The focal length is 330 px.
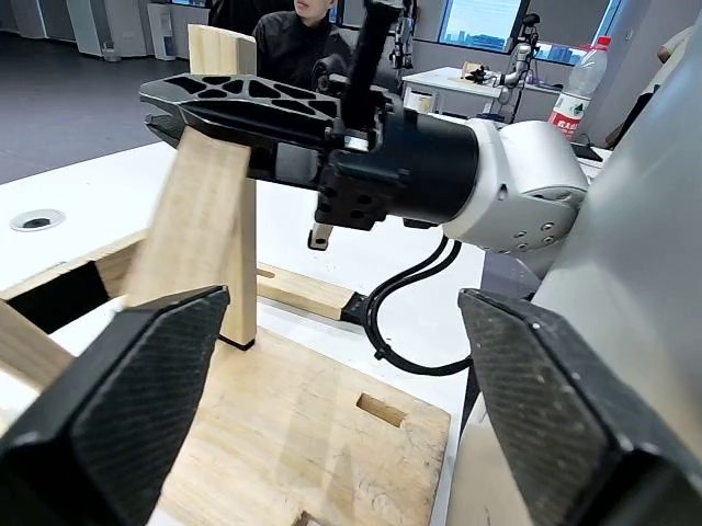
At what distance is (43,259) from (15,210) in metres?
0.14

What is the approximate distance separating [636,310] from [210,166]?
0.15 meters

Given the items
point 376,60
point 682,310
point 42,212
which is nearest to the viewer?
point 682,310

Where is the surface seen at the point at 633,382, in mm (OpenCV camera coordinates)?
(76, 28, 89)

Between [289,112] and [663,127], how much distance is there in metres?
0.13

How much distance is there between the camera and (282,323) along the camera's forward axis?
34.0cm

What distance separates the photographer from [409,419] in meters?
0.24

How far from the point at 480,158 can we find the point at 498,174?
1.2 centimetres

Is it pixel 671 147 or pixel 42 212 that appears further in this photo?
pixel 42 212

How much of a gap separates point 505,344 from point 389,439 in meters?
0.18

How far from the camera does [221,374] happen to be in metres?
0.25

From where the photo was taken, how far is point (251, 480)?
19.7cm

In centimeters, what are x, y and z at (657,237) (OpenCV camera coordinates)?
(8.7, -1.2, 9.4)

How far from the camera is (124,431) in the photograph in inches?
2.19

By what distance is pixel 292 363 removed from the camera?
269 millimetres

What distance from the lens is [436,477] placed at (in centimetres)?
20.9

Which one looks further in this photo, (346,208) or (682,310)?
(346,208)

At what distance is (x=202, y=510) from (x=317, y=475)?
0.07m

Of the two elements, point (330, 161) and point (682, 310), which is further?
point (330, 161)

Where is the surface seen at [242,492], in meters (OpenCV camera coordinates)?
(-0.062, 0.122, 0.191)

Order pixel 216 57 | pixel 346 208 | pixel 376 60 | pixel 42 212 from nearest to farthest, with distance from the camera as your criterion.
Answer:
pixel 376 60 → pixel 346 208 → pixel 216 57 → pixel 42 212

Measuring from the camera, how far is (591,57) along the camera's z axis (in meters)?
0.82

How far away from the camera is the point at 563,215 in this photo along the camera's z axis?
0.15 m
